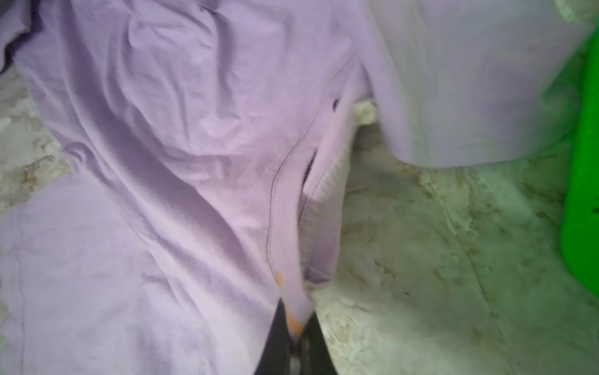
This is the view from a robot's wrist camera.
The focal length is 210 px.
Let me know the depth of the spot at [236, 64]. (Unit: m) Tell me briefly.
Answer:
The camera sees the spot at [236, 64] at a depth of 0.176 m.
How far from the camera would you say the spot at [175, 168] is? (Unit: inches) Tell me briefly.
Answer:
The camera sees the spot at [175, 168] at a depth of 6.8 in.
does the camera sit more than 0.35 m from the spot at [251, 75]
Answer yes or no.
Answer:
No
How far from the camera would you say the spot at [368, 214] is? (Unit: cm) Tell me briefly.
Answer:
The range from the camera to the spot at [368, 214] is 15.2 cm.
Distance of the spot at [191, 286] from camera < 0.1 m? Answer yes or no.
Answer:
No
